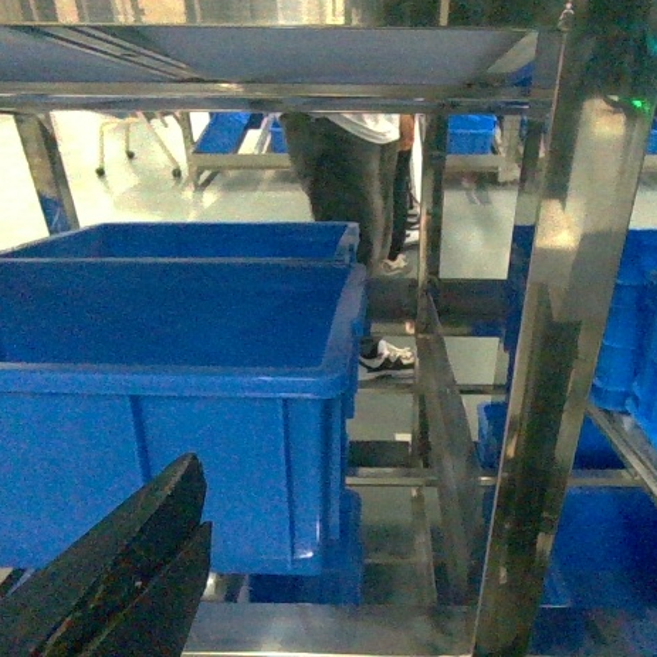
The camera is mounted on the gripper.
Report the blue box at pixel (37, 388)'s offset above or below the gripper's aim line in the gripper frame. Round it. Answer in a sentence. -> In the end effector's frame, the vertical correction needed to align with the blue box at pixel (37, 388) is 6 inches down.
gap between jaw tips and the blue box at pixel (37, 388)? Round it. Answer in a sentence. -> The distance from the fingertips to the blue box at pixel (37, 388) is 14 inches.
